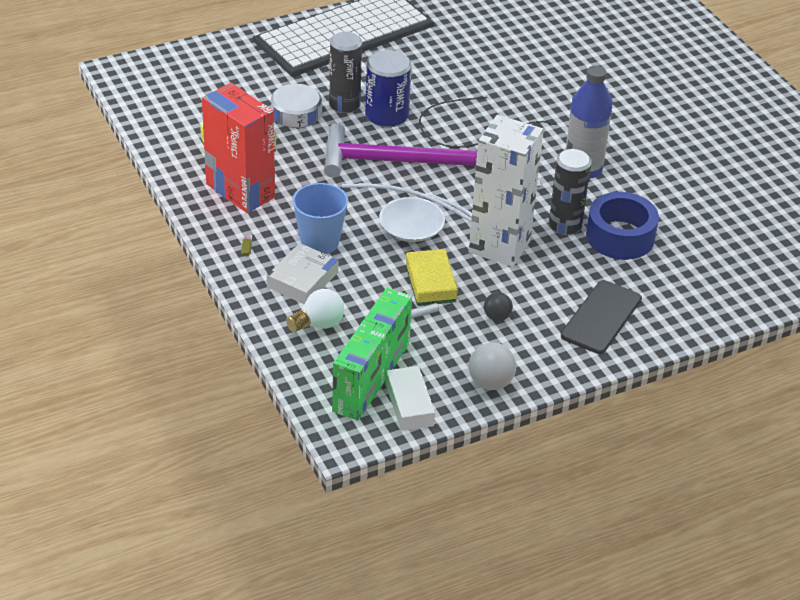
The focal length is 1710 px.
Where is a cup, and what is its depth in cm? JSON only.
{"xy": [320, 215], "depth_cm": 262.6}
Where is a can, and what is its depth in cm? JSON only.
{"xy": [345, 72], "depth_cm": 280.8}
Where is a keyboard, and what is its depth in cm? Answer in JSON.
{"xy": [358, 16], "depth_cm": 305.8}
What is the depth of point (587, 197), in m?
2.729
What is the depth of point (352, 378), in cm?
229.7
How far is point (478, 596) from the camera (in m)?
2.977
